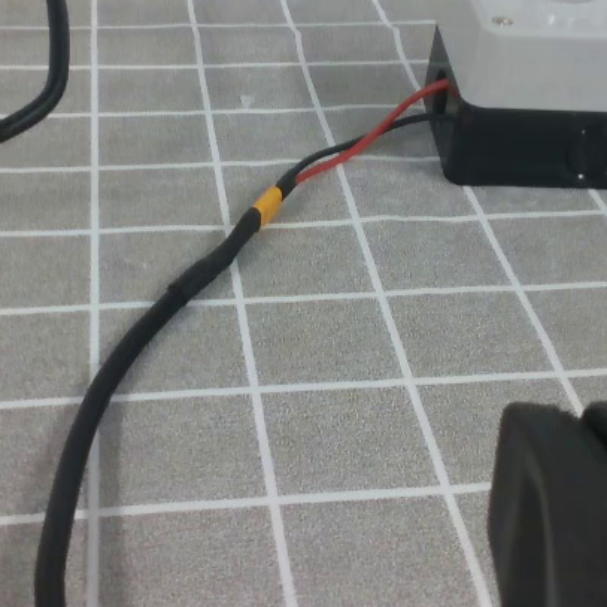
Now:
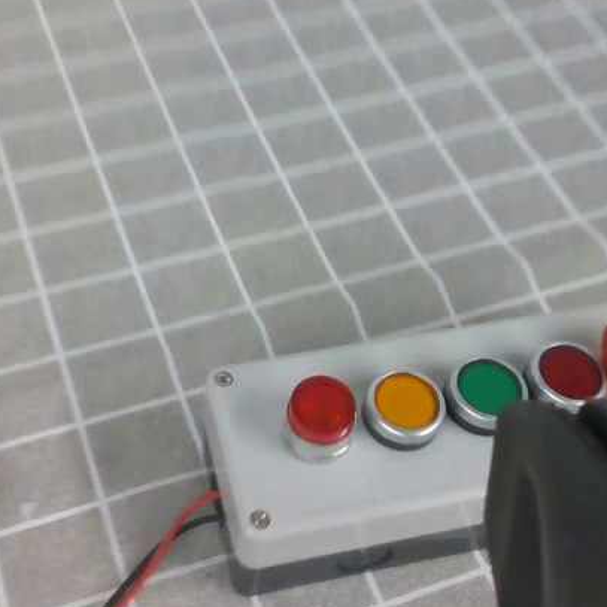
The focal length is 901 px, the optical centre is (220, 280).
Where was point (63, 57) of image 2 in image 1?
out of view
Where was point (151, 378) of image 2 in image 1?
[376, 47]
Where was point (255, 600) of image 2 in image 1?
[467, 188]
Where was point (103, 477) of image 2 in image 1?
[321, 96]
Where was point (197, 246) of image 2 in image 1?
out of view
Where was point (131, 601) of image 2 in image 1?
[341, 165]
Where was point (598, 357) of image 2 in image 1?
out of view
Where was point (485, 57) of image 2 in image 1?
out of view
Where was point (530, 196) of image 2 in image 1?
out of view
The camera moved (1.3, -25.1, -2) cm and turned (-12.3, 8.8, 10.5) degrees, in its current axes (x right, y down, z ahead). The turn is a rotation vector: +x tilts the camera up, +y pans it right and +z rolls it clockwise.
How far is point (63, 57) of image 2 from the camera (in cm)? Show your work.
Same point in image 1: out of view, so can't triangulate
Estimated depth ~ 54.4 cm
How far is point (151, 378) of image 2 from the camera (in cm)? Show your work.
Same point in image 1: (376, 47)
Lens distortion: small
With the camera's turn undone = (376, 47) rotated by (12.3, -8.8, -10.5) degrees = (177, -184)
Parallax in y = -184 - 378 = -562 px
Pixels from centre = -184 - 280 = -464 px
Depth = (focal length * move down - pixels from centre * move ahead) / parallax = (901 * (-25.1) - (-464) * (-2)) / (-562) = (-22615.1 - 928) / (-562) = -23543.1 / (-562) = 41.9 cm
